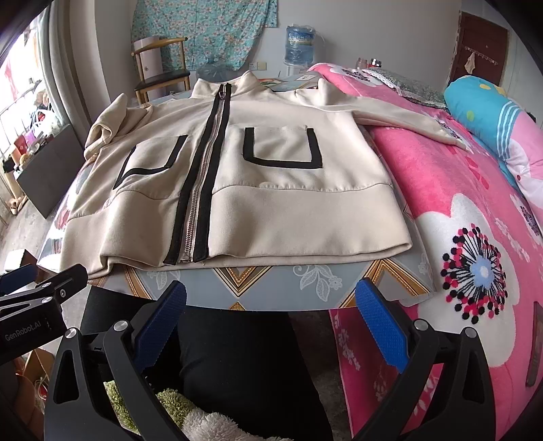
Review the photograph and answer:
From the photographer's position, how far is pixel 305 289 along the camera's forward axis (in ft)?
0.636

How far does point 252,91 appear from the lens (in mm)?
472

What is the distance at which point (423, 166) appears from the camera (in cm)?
27.6

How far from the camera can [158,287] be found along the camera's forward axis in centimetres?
18.7

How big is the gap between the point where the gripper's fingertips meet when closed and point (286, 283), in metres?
0.074

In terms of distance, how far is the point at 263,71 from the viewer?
162.2 cm

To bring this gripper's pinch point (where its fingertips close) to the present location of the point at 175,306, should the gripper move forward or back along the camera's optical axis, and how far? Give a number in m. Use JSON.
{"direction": "back", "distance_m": 0.036}

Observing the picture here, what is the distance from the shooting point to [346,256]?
0.213m

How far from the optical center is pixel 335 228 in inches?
9.05

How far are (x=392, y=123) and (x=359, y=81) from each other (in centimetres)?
39.9

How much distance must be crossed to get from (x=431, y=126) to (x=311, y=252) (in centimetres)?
53.1

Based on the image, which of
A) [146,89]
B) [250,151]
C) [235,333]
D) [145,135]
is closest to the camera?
[235,333]

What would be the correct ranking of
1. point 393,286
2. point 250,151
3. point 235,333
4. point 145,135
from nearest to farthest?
point 393,286 → point 235,333 → point 250,151 → point 145,135

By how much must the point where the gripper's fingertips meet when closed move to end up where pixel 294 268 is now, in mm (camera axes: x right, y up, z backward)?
(25, -8, -79)

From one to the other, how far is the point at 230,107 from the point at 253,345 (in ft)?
1.446

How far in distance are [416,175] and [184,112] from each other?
470 mm

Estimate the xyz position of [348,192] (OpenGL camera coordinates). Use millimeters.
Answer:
(101, 41, -251)

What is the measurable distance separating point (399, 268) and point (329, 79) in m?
0.664

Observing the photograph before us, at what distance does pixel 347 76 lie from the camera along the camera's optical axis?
589 millimetres

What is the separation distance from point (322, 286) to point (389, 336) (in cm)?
12.8

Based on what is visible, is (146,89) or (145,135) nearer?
(145,135)

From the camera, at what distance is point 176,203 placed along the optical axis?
247 mm

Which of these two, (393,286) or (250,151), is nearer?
(393,286)

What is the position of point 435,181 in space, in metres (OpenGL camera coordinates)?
(0.270, 0.070, -0.254)

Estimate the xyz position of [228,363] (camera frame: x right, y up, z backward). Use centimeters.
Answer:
(-4.8, -16.5, -20.5)

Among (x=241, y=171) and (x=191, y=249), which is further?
(x=241, y=171)

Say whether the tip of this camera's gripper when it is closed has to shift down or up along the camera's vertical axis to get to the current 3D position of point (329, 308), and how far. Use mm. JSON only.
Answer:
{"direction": "down", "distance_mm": 43}
